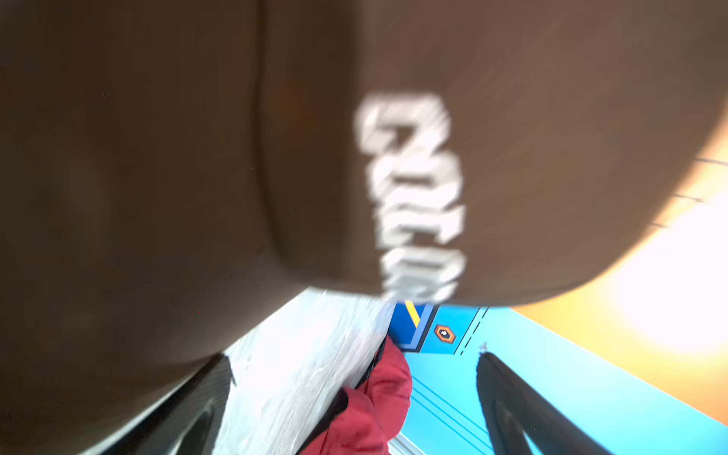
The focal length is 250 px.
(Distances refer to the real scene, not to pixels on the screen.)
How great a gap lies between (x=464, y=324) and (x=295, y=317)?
0.427m

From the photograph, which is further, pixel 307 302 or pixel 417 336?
pixel 417 336

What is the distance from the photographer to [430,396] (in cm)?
64.9

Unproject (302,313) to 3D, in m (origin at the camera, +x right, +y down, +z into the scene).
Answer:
(-0.044, 0.068, 0.206)

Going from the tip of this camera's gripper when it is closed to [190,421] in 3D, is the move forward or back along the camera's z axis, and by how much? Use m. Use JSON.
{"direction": "back", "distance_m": 0.026}

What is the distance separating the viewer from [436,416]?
26.06 inches

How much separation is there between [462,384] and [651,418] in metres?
0.287

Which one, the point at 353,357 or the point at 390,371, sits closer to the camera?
the point at 353,357

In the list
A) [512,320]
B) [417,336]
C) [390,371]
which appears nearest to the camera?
[512,320]

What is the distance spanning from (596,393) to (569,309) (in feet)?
0.506

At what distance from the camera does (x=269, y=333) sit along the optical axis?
177mm

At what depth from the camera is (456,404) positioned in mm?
608

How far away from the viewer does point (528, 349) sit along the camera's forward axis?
0.456 m

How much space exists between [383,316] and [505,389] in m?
0.417

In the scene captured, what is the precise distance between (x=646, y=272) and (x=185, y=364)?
49.6 cm

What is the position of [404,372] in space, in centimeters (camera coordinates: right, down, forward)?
(10.7, 31.0, 56.7)

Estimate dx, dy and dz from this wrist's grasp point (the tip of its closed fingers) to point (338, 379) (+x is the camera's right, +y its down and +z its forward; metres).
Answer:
(-0.027, 0.170, 0.289)

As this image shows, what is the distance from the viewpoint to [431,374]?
618mm

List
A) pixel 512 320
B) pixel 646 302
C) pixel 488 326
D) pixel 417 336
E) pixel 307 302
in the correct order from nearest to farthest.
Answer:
1. pixel 307 302
2. pixel 646 302
3. pixel 512 320
4. pixel 488 326
5. pixel 417 336

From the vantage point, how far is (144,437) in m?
0.058

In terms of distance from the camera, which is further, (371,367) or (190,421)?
(371,367)

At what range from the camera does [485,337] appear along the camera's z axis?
0.497 meters

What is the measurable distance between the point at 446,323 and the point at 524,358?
0.141 metres

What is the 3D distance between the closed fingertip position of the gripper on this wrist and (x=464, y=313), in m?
0.474

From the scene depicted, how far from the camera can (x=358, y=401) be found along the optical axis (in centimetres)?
40.0

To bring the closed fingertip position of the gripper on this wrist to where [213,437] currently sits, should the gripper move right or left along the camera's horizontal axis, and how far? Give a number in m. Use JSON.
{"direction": "left", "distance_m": 0.046}

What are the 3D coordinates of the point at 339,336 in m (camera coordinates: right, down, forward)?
(-0.020, 0.128, 0.307)
